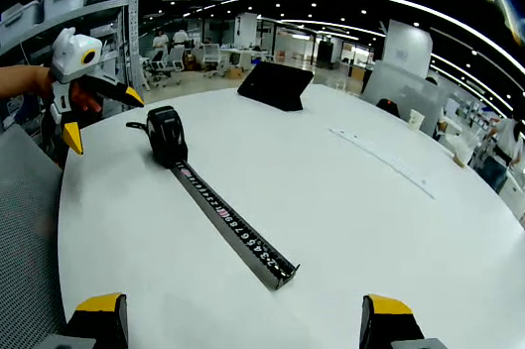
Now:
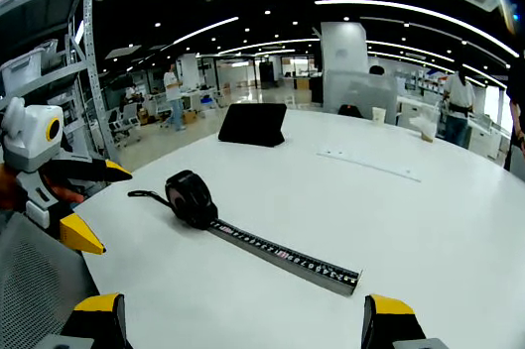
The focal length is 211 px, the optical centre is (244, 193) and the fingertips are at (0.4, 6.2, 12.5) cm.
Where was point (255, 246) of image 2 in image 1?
[203, 196]
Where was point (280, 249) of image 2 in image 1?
[224, 206]
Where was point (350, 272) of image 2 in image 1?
[286, 261]
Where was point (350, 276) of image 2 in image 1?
[283, 266]
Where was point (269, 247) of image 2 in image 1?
[214, 201]
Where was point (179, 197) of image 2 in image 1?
[152, 129]
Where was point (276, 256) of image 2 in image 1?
[216, 212]
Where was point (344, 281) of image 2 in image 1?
[274, 269]
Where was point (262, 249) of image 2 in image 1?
[207, 201]
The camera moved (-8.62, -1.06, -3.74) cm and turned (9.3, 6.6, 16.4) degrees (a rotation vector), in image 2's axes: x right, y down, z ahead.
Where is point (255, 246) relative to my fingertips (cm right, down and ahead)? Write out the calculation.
Match in image 1: (203, 196)
Lens distortion: small
Corrected for the turn = (203, 196) rotated by (-9.3, -6.6, -16.4) degrees = (184, 247)
Disparity in x = 184 - 255 = -71 px
Pixels from centre = 184 - 244 = -60 px
Depth = (focal length * move right - pixels from centre * move ahead) / disparity = (211 * (-8.62) - (-60) * (-3.74)) / (-71) = (-1818.82 - 224.4) / (-71) = -2043.22 / (-71) = 28.8 cm
Right of the camera ~ 1.5 cm
Down from the camera ~ 7.4 cm
From the fingertips = (right, down, depth) - fingertips = (1.5, 7.4, 28.8) - (0.4, 6.2, 12.5) = (1.1, 1.2, 16.3) cm
Would closing now pinch that exact spot? no
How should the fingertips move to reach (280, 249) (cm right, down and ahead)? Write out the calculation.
Match in image 1: (224, 206)
Lens distortion: small
Corrected for the turn = (224, 206) rotated by (-9.3, -6.6, -16.4) degrees = (208, 250)
Disparity in x = 208 - 280 = -72 px
Pixels from centre = 208 - 244 = -36 px
Depth = (focal length * move right - pixels from centre * move ahead) / disparity = (211 * (-8.62) - (-36) * (-3.74)) / (-72) = (-1818.82 - 134.64) / (-72) = -1953.46 / (-72) = 27.1 cm
Right of the camera ~ 4.8 cm
Down from the camera ~ 7.5 cm
From the fingertips = (right, down, depth) - fingertips = (4.8, 7.5, 27.1) - (0.4, 6.2, 12.5) = (4.4, 1.3, 14.6) cm
Would closing now pinch that exact spot? no
